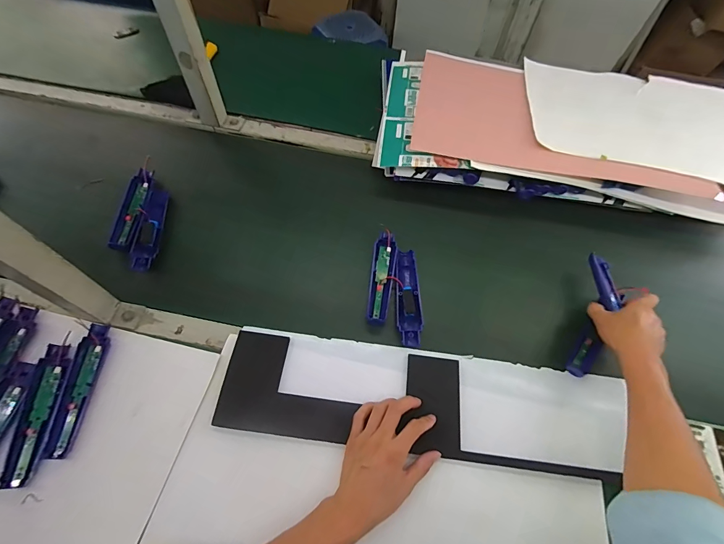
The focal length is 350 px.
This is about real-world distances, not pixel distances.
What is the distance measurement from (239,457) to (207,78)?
0.67 metres

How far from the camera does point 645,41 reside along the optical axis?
1.81 m

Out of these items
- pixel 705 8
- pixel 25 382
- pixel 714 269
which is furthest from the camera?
pixel 705 8

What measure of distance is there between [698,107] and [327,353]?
3.177ft

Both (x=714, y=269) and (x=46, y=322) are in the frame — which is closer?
(x=46, y=322)

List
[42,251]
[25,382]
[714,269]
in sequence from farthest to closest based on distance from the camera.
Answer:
[714,269] → [25,382] → [42,251]

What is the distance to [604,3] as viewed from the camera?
5.065ft

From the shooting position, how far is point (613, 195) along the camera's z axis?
65.2 cm

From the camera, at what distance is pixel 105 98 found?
79.8cm

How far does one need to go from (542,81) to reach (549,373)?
2.182 feet

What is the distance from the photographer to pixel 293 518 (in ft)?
1.37

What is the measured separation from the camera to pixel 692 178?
631 mm

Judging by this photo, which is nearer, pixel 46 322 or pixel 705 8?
pixel 46 322

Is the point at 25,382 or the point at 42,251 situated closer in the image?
the point at 42,251

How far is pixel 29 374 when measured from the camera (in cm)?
46.7

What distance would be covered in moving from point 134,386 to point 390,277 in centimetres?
39.6

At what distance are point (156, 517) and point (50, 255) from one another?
13.10 inches

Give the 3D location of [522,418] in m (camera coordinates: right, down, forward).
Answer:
(0.224, 0.205, 0.494)

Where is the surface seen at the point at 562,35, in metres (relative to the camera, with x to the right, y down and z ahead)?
(0.955, -1.125, 1.684)

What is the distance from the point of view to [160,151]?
760 mm

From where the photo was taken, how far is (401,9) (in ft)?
5.88

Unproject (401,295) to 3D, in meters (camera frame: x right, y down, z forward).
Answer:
(0.064, 0.038, 0.575)

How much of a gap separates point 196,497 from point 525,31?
221.0cm
